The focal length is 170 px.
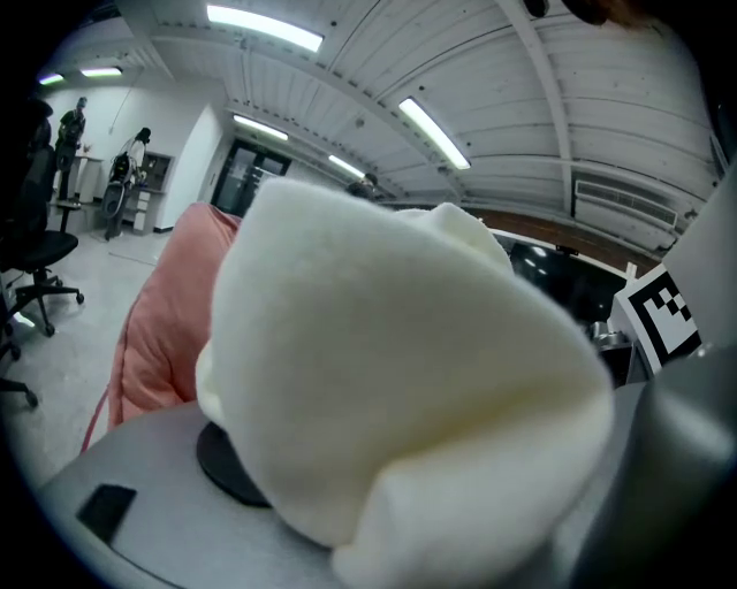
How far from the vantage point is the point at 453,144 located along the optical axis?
1.589 meters

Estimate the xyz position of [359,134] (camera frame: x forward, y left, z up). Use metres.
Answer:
(2.570, 0.235, 2.953)

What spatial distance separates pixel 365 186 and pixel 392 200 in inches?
142.03

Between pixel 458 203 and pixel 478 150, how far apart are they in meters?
1.384

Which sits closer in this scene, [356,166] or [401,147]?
[401,147]

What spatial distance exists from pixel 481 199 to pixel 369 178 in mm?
2499

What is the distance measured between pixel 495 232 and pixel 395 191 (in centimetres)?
334.6

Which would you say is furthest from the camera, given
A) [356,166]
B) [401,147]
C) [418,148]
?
[356,166]

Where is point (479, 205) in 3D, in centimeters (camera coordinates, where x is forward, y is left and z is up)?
(276.2, -200.3, 163.5)

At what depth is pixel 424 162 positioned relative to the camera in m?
2.776

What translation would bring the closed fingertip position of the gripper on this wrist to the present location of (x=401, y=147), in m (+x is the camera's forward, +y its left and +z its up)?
(2.483, -0.512, 2.674)

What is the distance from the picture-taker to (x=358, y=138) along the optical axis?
8.943ft

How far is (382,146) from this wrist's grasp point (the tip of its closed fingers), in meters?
3.901

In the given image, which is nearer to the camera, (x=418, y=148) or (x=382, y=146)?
(x=418, y=148)

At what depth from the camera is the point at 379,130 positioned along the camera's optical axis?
2.308 meters

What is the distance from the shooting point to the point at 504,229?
2.413 m

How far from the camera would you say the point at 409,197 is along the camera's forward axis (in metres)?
4.504

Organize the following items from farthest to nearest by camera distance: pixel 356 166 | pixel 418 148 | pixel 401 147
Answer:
1. pixel 356 166
2. pixel 401 147
3. pixel 418 148

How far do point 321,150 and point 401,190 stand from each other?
2360 mm

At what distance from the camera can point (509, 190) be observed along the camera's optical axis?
2.261 m

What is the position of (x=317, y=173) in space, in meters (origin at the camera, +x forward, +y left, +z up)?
(3.840, 1.413, 3.064)

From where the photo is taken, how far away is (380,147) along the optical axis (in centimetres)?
282.4

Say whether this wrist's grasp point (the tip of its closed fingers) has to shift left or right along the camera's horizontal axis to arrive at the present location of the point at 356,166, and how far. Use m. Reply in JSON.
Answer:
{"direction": "left", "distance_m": 0.400}

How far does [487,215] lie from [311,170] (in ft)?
13.636

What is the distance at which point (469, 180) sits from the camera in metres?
2.646
